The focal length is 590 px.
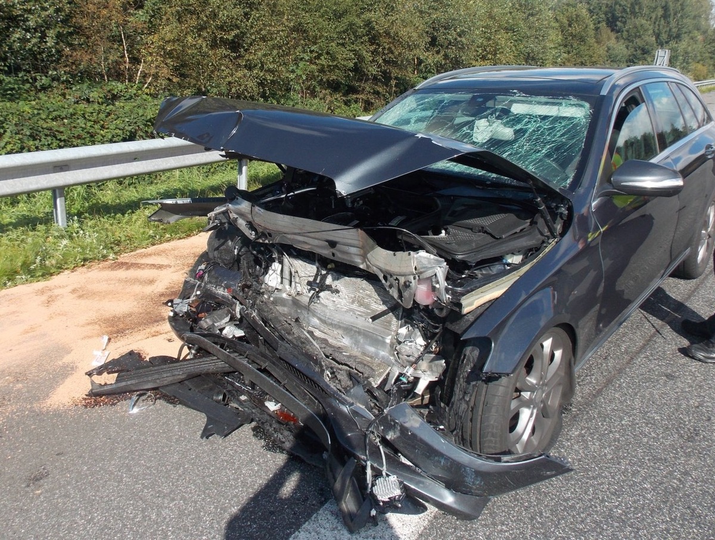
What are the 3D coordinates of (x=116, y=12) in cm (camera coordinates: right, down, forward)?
(-420, -448, 1027)

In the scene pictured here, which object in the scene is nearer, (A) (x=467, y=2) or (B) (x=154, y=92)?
(B) (x=154, y=92)

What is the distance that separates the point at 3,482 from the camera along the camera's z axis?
2863 mm

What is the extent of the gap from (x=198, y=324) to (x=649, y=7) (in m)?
52.1

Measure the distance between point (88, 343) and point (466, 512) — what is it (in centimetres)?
303

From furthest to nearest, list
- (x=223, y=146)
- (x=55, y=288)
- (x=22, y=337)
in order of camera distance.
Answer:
(x=55, y=288) > (x=22, y=337) > (x=223, y=146)

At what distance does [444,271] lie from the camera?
2.54m

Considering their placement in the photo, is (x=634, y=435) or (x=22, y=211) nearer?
(x=634, y=435)

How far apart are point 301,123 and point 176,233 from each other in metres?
4.05

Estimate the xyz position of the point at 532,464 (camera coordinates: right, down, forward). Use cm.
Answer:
(71, 79, 240)

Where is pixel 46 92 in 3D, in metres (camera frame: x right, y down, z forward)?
(-5.00, -2.85, 9.47)

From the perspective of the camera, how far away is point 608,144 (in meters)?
3.32

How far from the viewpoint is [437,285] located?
2531mm

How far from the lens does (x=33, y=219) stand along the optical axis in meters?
6.47

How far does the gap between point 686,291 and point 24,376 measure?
5.29 m

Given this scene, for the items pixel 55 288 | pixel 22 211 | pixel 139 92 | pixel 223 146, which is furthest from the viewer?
pixel 139 92

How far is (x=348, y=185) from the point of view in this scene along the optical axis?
237 cm

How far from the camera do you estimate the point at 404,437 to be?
238cm

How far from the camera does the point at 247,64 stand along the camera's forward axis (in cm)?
1191

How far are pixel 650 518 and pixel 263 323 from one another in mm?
2063

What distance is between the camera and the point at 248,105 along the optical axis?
326cm

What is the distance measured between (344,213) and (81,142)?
671 cm
